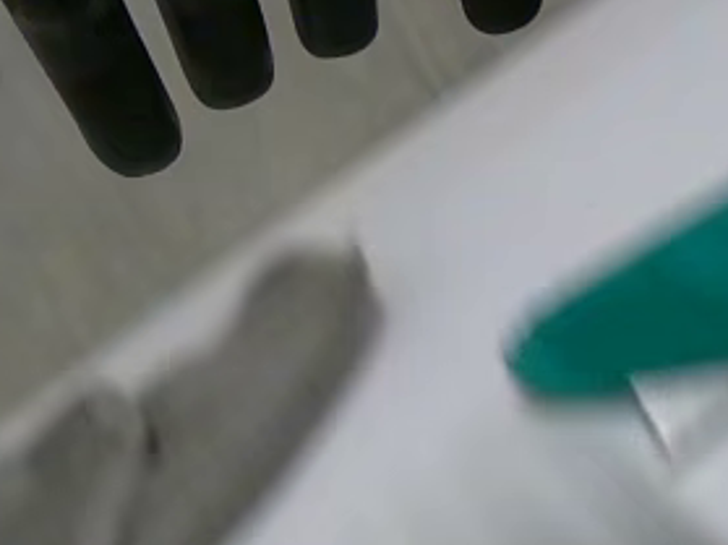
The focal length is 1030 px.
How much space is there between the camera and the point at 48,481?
0.46 m

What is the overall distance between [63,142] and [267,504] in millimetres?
389

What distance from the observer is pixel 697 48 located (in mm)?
543

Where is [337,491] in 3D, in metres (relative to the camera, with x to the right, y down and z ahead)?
(-0.009, 0.082, 0.382)

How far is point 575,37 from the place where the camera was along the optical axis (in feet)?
2.32

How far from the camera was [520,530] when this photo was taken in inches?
11.88

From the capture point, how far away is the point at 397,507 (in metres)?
0.35

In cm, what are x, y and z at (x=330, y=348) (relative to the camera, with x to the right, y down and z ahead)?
(-1.4, 3.3, 45.0)

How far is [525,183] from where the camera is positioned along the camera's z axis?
0.52 m

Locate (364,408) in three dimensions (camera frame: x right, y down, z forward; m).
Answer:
(0.001, 0.056, 0.425)

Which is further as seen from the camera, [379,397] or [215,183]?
[215,183]

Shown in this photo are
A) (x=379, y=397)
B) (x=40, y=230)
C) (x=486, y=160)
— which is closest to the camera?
(x=379, y=397)

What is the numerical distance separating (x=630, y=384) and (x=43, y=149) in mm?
500

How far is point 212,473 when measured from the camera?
1.358ft

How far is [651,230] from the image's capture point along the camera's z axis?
405 mm

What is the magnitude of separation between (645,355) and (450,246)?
20.4cm

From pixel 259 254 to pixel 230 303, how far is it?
66 mm

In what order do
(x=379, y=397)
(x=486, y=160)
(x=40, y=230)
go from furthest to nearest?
(x=40, y=230)
(x=486, y=160)
(x=379, y=397)

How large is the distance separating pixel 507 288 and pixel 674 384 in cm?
13.0

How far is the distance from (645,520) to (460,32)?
543 mm

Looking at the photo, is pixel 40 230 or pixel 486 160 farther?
pixel 40 230

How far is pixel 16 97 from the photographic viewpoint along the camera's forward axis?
0.70 metres
